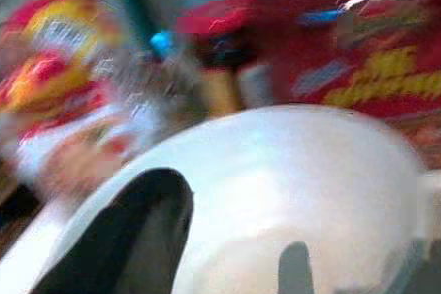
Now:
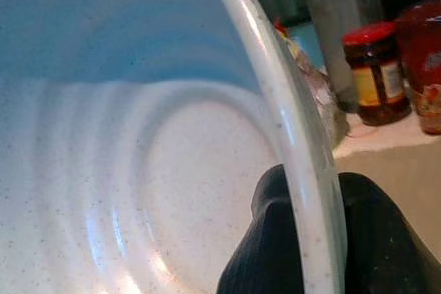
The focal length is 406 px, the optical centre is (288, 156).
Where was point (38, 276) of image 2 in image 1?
out of view
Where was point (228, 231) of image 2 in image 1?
out of view
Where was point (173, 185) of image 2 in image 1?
out of view
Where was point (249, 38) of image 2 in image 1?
moved
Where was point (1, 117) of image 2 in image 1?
out of view
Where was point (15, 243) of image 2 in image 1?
out of view
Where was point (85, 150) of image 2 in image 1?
out of view
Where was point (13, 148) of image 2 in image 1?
out of view
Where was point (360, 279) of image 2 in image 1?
on the gripper
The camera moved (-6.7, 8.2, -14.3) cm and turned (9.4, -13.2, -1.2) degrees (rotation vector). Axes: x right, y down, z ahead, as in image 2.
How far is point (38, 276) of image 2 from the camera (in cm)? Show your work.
In image 1: out of view, so can't triangulate
Estimated depth ≈ 15.7 cm
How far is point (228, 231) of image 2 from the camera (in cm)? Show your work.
In image 1: out of view, so can't triangulate
Estimated depth ≈ 13.4 cm
